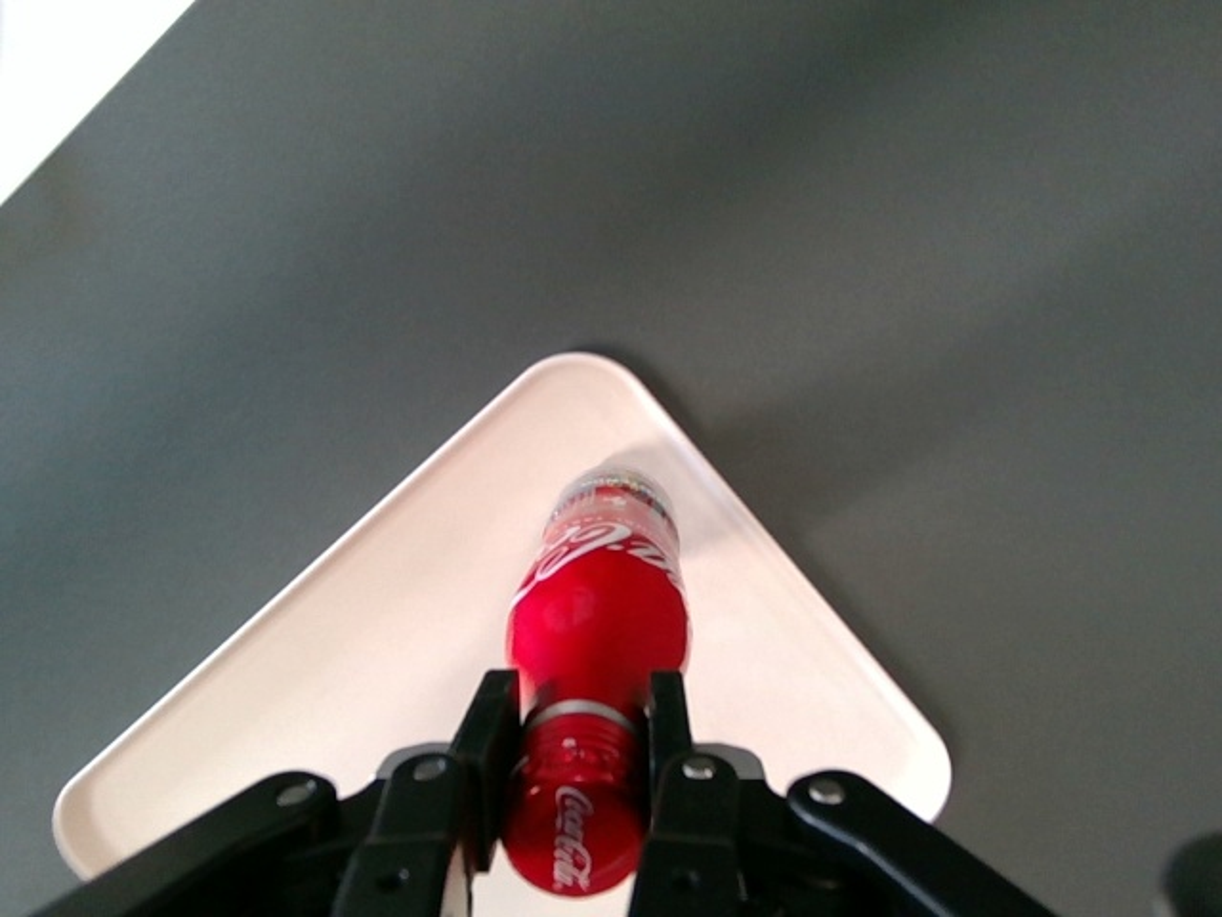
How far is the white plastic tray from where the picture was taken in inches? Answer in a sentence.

The white plastic tray appears at a camera distance of 13.1 inches.

